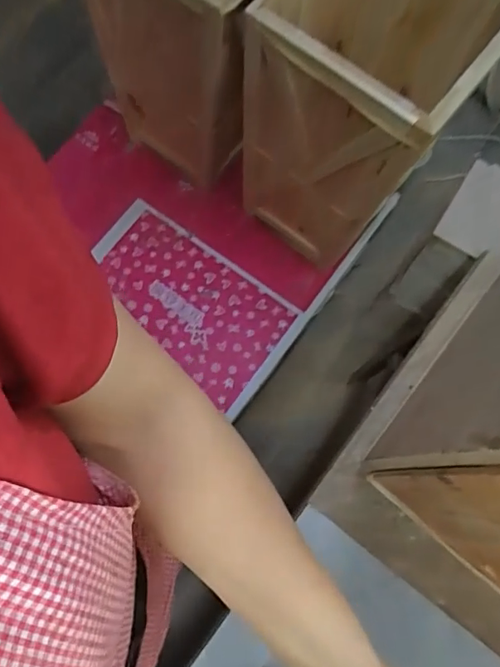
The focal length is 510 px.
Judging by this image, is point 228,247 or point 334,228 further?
point 228,247

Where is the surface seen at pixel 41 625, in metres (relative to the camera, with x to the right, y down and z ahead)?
(-0.066, 0.093, 0.154)

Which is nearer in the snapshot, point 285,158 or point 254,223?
point 285,158

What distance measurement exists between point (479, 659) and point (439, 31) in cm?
79.0

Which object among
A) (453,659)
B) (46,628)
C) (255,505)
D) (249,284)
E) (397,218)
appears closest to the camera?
(46,628)

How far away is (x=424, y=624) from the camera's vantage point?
2.006ft

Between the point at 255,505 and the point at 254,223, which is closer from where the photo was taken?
the point at 255,505

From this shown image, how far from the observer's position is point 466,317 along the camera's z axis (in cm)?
70.2

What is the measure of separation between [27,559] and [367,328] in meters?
1.256

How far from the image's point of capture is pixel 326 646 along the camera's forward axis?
0.304 m

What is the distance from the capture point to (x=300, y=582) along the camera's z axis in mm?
303

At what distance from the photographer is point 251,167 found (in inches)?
35.22

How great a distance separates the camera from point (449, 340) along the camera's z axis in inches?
27.29

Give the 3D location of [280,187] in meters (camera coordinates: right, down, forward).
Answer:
(0.049, -0.248, 0.883)

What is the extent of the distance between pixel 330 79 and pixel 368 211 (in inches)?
8.65

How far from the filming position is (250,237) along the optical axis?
1.049 meters

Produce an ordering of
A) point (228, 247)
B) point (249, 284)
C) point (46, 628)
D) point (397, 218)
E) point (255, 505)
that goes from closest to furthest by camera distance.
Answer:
point (46, 628) → point (255, 505) → point (249, 284) → point (228, 247) → point (397, 218)

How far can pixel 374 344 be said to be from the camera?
1313 mm

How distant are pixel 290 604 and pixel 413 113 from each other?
0.506 metres

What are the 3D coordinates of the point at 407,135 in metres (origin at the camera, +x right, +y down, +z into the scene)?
(0.175, -0.222, 0.599)

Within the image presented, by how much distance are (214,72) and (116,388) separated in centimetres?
59.7

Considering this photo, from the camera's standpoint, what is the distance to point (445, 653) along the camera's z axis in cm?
61.1

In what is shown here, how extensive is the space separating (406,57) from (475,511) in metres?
0.609
